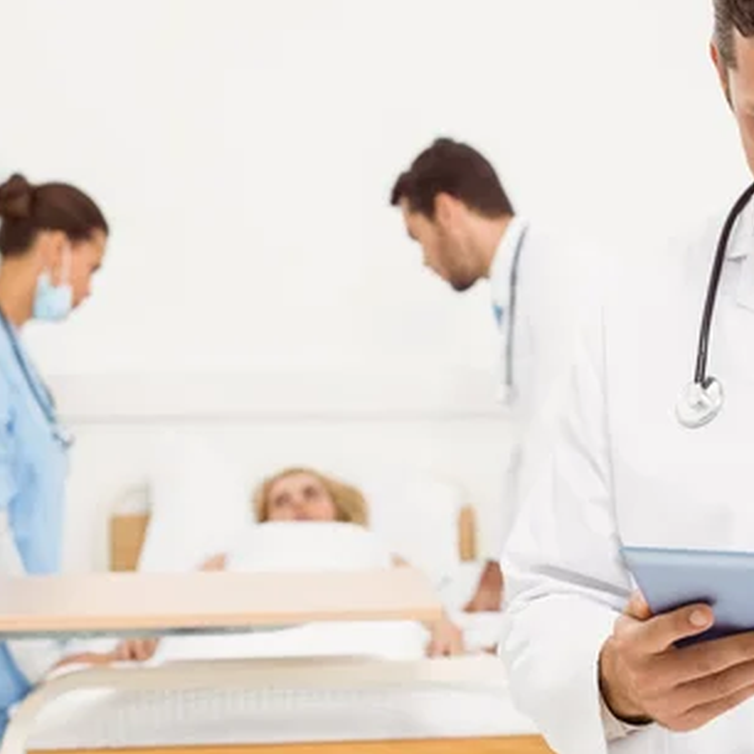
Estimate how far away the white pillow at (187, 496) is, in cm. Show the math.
Edge pixels: (191, 437), (191, 570)
Actual size ≈ 26.0 cm
Size in pixels = 570 - 437 = 133 px
Focal length ≈ 1930 px
Distance = focal length * actual size / size in pixels = 1930 * 26.0 / 133 = 377.3 cm
